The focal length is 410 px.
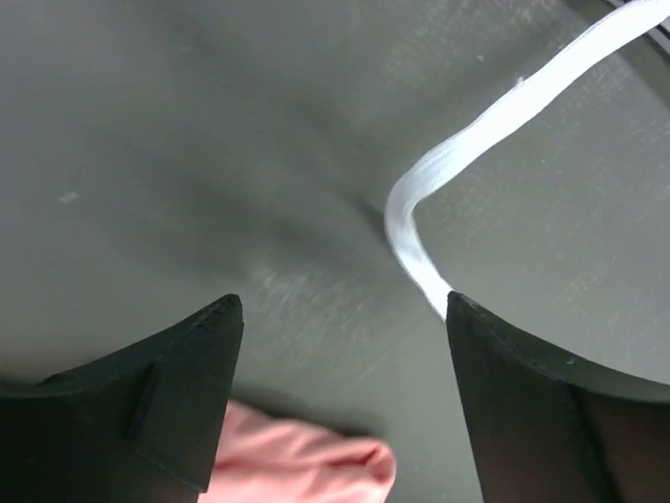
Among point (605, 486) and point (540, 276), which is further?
point (540, 276)

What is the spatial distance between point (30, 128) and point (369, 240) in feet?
0.405

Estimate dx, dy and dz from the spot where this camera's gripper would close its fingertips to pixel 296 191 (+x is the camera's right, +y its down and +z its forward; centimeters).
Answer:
(-1.7, -4.2, 0.2)

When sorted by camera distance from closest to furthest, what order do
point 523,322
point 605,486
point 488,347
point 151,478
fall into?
point 605,486 < point 151,478 < point 488,347 < point 523,322

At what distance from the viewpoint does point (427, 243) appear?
0.541 ft

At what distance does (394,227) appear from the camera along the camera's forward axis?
0.161 metres

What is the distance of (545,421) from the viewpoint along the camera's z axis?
0.075m

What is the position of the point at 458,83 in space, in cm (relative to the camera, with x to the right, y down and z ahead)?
(4.1, -5.9, 14.1)

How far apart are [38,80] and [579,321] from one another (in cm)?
23.2

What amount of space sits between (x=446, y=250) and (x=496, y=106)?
2.26 inches

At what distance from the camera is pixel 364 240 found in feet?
0.531

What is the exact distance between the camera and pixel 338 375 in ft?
0.614

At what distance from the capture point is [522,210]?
0.163 m

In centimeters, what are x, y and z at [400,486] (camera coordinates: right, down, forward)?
(3.3, 12.8, 22.1)

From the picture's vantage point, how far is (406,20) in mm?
132

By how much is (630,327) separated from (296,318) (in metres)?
0.157

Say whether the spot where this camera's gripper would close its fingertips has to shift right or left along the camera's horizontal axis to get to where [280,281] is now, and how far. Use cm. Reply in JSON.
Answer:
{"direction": "left", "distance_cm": 2.5}

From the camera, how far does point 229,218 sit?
153 millimetres

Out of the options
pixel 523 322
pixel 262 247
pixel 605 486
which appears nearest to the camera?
pixel 605 486

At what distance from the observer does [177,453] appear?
0.093 meters

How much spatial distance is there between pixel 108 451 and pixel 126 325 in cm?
11.3

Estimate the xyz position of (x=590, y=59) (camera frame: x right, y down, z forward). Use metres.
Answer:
(0.087, -0.067, 0.141)

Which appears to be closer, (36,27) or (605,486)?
(605,486)

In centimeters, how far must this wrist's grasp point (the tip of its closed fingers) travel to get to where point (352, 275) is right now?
2.1

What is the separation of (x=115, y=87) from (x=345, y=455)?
0.569 feet

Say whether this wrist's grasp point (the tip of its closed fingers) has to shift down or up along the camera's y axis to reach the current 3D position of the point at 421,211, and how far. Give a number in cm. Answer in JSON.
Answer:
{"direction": "up", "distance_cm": 3.5}

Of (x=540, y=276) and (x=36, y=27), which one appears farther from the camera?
(x=540, y=276)
